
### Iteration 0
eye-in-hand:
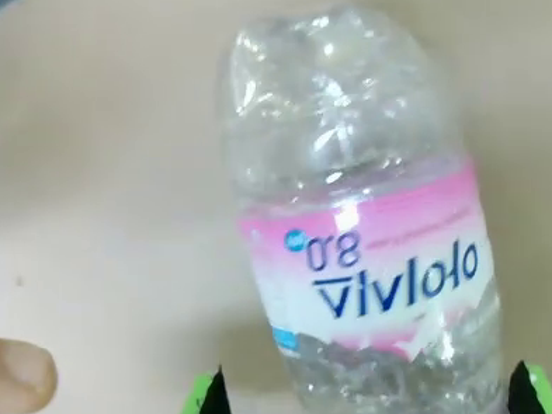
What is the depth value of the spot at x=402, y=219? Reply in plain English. The depth is 9.9 cm.
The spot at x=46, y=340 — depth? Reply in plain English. Looks like 17.6 cm.
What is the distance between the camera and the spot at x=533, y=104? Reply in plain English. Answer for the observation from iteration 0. 13.1 cm or so.
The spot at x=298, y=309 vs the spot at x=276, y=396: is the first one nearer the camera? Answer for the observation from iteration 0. Yep

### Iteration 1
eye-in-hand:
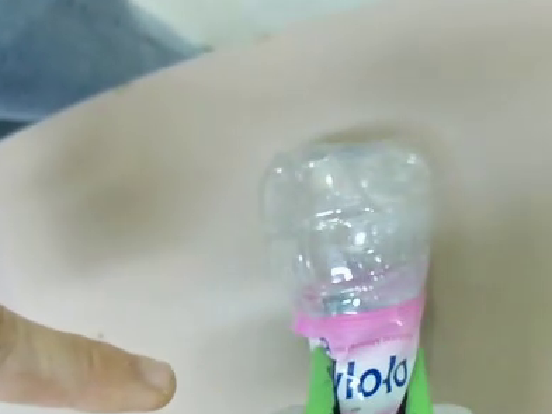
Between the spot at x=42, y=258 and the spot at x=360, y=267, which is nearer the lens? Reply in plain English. The spot at x=360, y=267 is the nearer one.
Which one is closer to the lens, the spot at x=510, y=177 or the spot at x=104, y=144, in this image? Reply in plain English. The nearer one is the spot at x=510, y=177.

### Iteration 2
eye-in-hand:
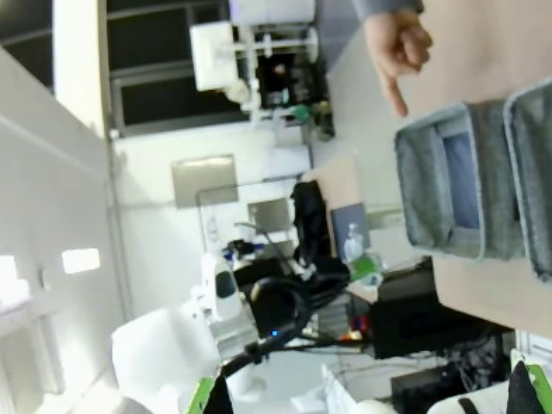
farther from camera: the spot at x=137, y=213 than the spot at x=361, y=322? Yep
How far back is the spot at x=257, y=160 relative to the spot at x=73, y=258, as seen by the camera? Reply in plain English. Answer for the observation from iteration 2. Just about 192.9 cm.
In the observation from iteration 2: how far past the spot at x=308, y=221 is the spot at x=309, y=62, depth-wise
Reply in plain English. Roughly 262.1 cm farther from the camera.
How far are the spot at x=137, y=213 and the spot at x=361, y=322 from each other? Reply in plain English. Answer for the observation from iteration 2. About 452.9 cm, straight-line.
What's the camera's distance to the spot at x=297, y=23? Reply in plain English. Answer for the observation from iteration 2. About 502.5 cm.
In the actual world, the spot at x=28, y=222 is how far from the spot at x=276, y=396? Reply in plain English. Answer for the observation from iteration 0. About 10.4 cm.
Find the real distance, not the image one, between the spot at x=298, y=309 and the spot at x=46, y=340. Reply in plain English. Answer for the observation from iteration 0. Close to 11.7 cm.
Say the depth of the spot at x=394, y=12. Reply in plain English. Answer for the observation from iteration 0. I'd estimate 13.3 cm.
